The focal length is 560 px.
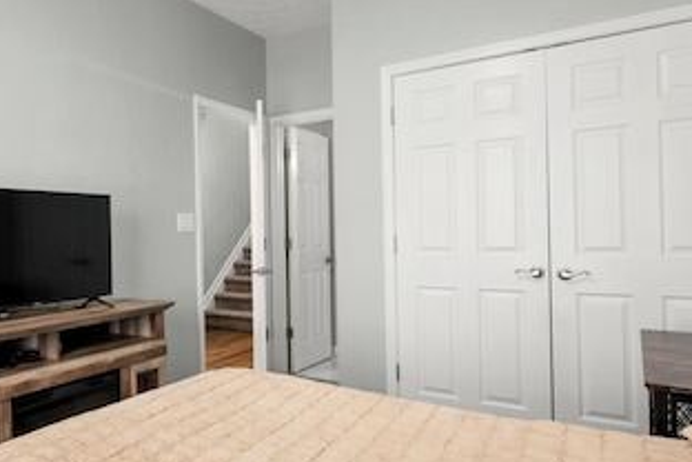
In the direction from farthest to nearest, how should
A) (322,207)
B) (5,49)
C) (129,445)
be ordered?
1. (322,207)
2. (5,49)
3. (129,445)

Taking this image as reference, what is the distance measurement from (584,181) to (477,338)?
3.14 ft

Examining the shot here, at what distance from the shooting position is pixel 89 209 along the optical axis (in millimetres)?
2681

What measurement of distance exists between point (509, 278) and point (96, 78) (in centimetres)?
252

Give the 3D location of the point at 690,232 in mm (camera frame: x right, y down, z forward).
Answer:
(1480, 10, 2993)

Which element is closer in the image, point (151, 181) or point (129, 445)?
point (129, 445)

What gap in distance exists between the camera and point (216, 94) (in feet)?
13.3

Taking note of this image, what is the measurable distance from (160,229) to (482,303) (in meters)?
1.95

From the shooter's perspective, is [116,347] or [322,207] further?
[322,207]

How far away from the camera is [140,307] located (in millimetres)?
2724

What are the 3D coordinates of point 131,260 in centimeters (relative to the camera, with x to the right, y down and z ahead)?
(-132, 19, 326)

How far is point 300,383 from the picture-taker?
1859 mm

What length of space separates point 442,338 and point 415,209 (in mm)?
743

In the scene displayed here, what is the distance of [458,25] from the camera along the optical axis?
335 centimetres

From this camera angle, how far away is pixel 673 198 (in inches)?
119

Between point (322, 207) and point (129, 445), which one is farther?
point (322, 207)

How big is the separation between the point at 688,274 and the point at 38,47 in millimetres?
3290

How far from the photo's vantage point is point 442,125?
11.1 feet

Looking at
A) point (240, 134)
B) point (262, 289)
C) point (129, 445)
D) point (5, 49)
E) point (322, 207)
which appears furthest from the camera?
point (240, 134)

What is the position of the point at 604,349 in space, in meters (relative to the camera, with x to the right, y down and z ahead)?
(1.18, 0.58, 3.11)

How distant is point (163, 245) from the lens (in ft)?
11.5

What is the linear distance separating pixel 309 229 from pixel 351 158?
148 cm

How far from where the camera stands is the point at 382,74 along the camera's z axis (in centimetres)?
351
